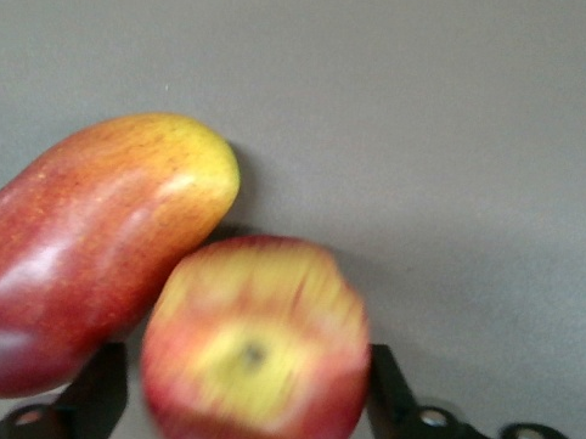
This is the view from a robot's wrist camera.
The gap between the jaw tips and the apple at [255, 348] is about 5.1 cm.
